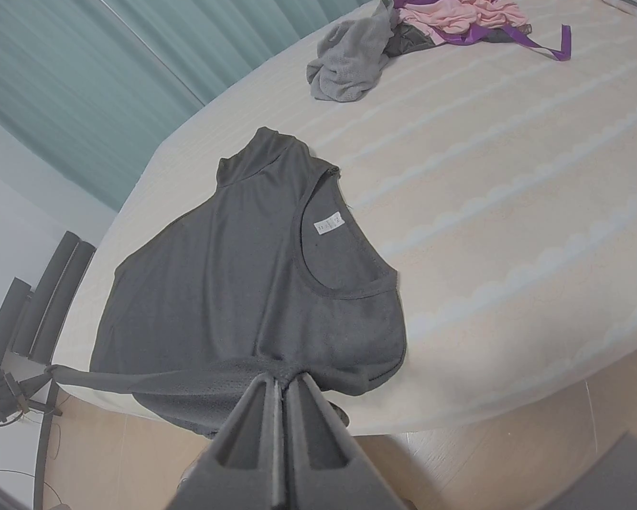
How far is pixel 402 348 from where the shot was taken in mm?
181

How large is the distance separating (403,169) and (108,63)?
202.9 cm

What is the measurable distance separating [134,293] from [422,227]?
20.62 inches

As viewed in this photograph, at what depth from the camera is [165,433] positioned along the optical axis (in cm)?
71.1

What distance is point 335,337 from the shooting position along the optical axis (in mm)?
203

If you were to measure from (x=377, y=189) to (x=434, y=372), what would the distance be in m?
0.192

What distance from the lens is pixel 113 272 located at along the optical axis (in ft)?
1.822

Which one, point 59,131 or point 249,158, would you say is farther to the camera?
point 59,131

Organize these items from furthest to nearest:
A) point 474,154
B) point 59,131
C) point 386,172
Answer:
point 59,131 > point 386,172 > point 474,154

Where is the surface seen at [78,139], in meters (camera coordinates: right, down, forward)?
(-1.993, -0.988, 1.350)

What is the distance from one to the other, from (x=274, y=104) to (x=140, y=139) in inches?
66.52

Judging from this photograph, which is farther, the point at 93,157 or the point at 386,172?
the point at 93,157

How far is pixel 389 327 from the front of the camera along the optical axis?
19.0 cm

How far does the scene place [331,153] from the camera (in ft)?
1.137

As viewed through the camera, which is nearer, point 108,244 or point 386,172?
point 386,172

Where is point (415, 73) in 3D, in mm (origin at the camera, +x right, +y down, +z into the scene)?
(177, -302, 356)

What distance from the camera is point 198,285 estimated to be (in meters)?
0.331

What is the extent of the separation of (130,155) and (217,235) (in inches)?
81.46

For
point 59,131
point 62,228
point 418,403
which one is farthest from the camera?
point 62,228

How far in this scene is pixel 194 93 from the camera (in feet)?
4.468

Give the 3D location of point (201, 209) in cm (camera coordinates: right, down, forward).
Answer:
(-22.4, -8.8, 43.9)

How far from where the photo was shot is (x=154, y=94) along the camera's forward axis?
4.219 ft

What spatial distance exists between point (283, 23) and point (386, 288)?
5.529 ft
